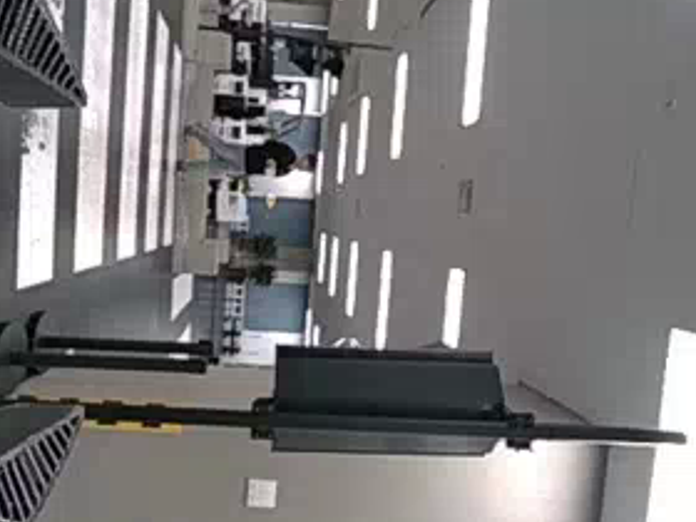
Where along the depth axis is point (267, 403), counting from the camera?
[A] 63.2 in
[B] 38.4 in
[A] 63.2 in
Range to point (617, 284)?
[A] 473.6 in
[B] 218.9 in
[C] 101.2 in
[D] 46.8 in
[C] 101.2 in
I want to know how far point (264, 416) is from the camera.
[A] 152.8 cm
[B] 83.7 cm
[A] 152.8 cm
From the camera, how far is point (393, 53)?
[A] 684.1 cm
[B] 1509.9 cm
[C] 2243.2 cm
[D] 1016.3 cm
[A] 684.1 cm
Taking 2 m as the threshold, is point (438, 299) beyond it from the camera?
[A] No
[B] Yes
[B] Yes
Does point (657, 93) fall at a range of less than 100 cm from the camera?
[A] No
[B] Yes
[A] No
